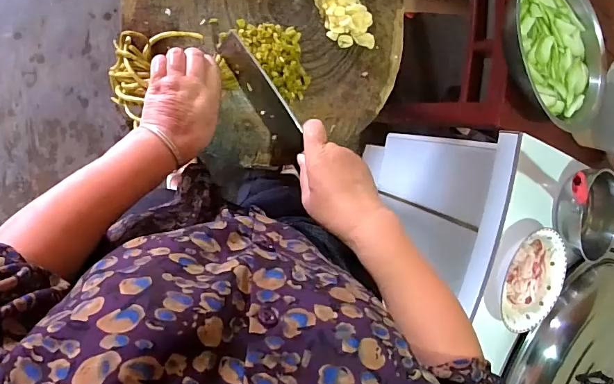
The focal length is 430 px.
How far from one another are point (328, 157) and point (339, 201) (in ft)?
0.15

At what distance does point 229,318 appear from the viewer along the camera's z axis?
23.6 cm

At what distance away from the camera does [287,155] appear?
538mm

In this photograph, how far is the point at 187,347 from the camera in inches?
8.08

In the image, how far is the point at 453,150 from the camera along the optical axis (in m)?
1.01

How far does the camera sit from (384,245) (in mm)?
402

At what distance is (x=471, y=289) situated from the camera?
2.379 feet

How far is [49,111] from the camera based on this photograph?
1107 mm

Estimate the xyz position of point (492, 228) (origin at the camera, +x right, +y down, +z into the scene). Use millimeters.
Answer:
(338, 58, 714)

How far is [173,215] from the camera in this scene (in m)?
0.43

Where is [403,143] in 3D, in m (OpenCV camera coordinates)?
(0.272, -0.131, 1.158)

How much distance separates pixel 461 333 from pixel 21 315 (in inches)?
15.02

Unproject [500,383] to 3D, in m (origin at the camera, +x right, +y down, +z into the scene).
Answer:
(0.194, 0.167, 0.342)

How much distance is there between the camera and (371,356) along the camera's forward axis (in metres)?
0.23
